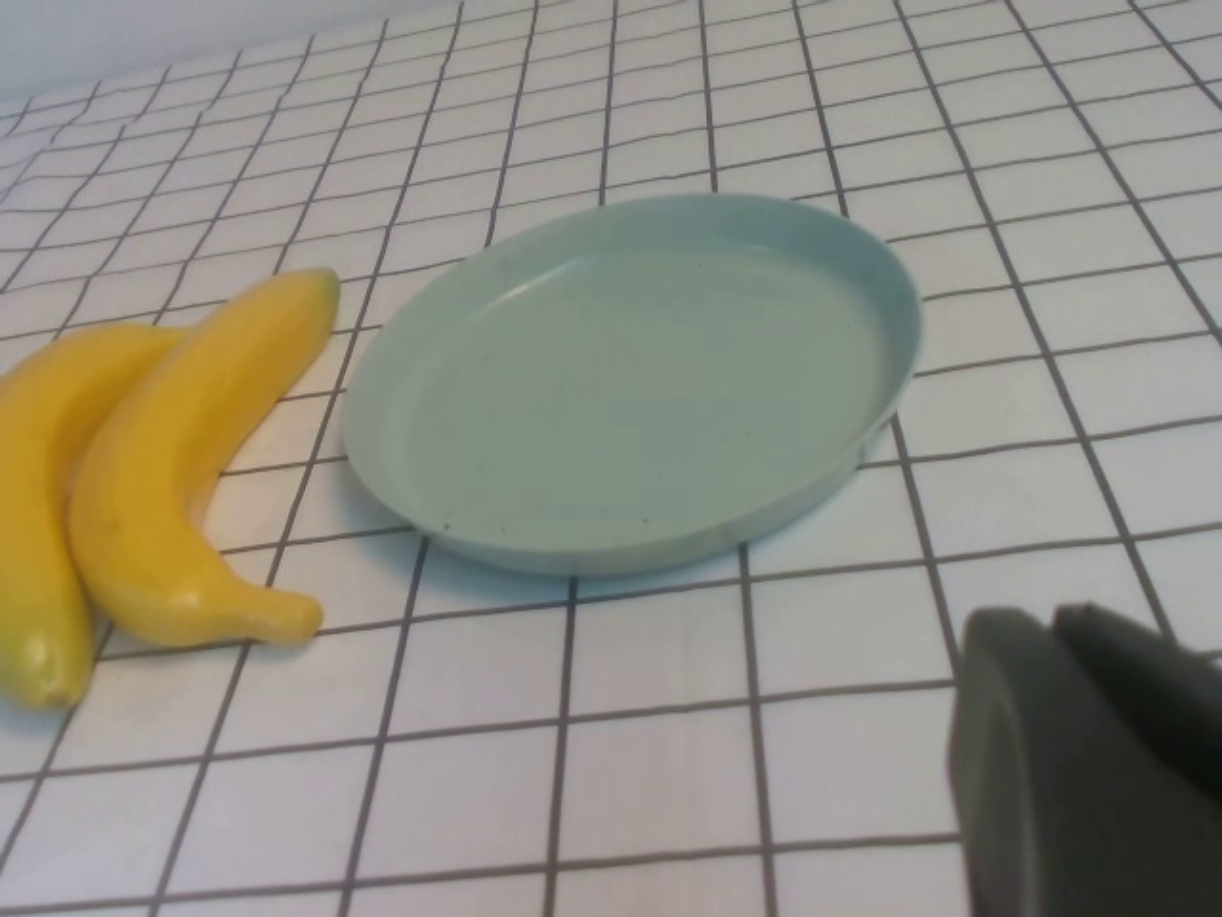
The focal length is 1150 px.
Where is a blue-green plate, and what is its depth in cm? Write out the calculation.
Pixel: (631, 383)
Opposite edges: (351, 458), (921, 315)
Span in pixels = √((921 - 351)² + (458 - 315)²) = 588 px
True span ≈ 19.4 cm
Depth = focal length · true span / span in pixels = 1150 · 19.4 / 588 = 37.9 cm
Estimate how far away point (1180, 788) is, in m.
0.077
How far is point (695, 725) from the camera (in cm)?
29.6
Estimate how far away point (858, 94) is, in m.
0.548
